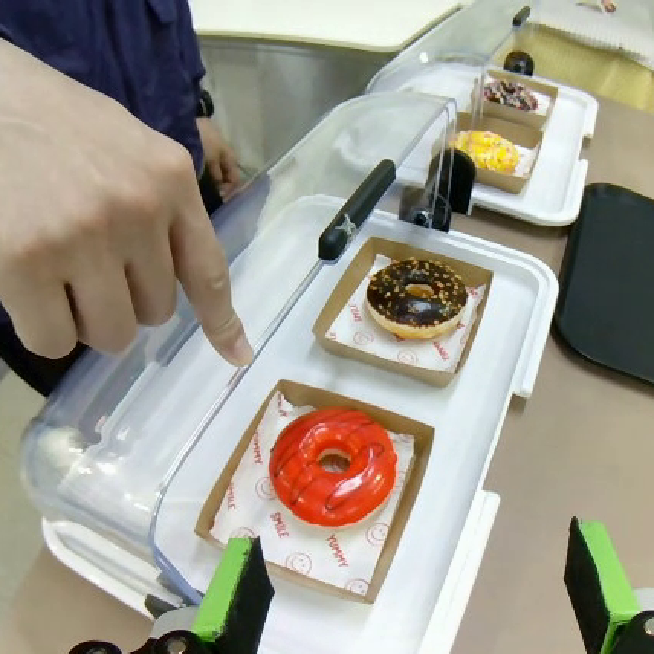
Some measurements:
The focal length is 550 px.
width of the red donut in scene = 9 centimetres
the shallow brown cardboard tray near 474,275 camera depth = 54 centimetres
